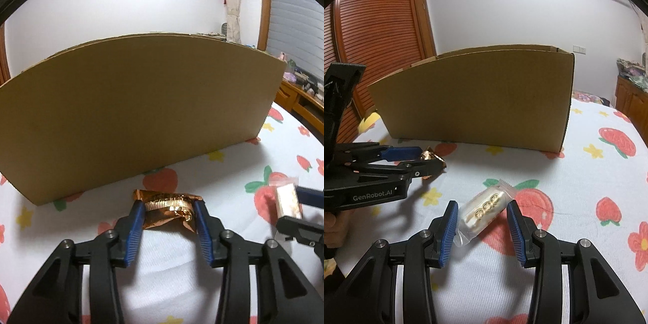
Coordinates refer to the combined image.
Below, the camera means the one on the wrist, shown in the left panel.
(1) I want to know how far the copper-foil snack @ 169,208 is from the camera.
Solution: approx. 10.9 cm
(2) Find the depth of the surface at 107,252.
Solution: approx. 6.2 cm
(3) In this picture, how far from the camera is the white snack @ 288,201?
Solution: approx. 9.8 cm
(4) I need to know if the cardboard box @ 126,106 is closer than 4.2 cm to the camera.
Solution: nope
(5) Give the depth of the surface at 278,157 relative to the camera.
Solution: approx. 16.9 cm
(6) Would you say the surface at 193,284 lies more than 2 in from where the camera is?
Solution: yep
